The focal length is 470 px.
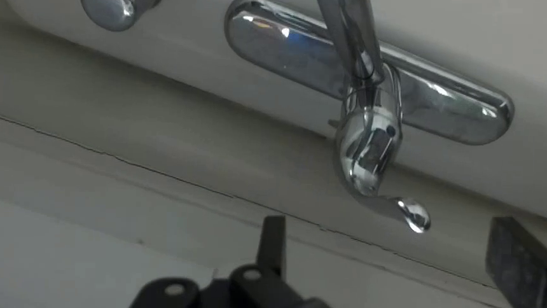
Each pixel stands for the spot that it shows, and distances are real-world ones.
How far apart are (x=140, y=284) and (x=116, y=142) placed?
134mm

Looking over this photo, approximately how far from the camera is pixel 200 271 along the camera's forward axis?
13.83 inches

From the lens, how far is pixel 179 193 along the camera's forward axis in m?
0.40

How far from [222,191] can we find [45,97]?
0.549ft

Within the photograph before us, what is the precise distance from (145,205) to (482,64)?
29.8cm

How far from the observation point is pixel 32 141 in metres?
0.39

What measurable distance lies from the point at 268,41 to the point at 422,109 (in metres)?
0.14

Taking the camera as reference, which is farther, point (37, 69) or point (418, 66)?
point (37, 69)

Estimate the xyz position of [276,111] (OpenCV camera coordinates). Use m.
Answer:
(0.004, -0.039, 0.436)

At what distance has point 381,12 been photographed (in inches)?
14.64

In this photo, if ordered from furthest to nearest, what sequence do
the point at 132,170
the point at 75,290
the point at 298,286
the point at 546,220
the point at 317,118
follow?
the point at 546,220, the point at 317,118, the point at 132,170, the point at 298,286, the point at 75,290

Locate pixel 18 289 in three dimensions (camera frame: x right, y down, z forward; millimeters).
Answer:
(-157, 84, 294)

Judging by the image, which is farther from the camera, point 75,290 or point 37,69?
point 37,69

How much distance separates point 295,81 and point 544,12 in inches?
7.83

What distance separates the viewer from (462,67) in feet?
1.25

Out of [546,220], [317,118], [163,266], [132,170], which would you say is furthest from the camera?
[546,220]

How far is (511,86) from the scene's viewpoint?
0.38 m

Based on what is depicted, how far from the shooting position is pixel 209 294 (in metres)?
0.12

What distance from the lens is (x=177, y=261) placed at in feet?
1.16

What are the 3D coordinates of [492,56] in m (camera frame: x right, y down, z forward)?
(0.178, -0.079, 0.375)

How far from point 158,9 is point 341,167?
21.3cm

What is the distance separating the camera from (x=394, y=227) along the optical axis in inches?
16.62

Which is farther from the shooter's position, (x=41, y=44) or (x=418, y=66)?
(x=41, y=44)
